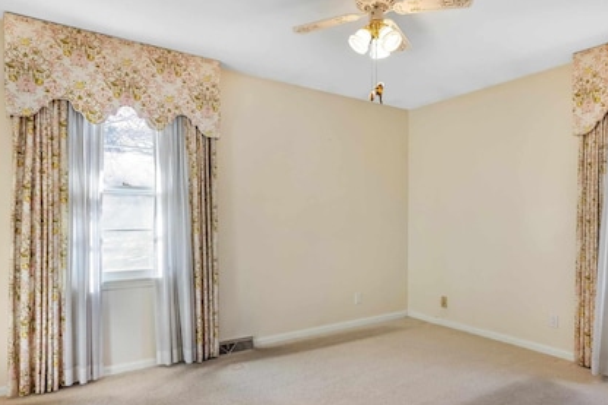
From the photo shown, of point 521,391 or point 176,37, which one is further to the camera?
point 176,37

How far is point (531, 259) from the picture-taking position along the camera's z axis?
3784 millimetres

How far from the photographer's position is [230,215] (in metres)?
4.12

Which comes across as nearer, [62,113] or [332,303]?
[62,113]

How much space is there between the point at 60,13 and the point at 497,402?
3.90 meters

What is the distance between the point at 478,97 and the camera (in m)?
4.35

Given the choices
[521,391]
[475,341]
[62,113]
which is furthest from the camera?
[475,341]

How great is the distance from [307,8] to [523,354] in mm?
3320

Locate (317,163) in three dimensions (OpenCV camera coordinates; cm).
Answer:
(17, -40, 462)

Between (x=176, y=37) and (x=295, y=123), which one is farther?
(x=295, y=123)

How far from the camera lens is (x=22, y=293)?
3225 millimetres

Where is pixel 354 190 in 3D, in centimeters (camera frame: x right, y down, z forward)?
(59, -12, 485)

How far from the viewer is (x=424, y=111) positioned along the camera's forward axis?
505 centimetres

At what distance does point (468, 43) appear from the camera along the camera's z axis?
3217mm

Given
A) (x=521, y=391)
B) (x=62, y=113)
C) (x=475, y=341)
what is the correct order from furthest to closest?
(x=475, y=341)
(x=62, y=113)
(x=521, y=391)

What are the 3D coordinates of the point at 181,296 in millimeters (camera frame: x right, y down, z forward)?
(-985, 787, 3738)

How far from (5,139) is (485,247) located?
4082 mm

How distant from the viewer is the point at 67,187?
3.40 meters

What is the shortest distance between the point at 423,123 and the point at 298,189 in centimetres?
176

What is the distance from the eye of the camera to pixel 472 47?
3294 mm

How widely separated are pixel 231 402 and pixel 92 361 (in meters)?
1.19

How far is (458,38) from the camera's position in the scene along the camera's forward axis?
315cm

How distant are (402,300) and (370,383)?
7.11 feet
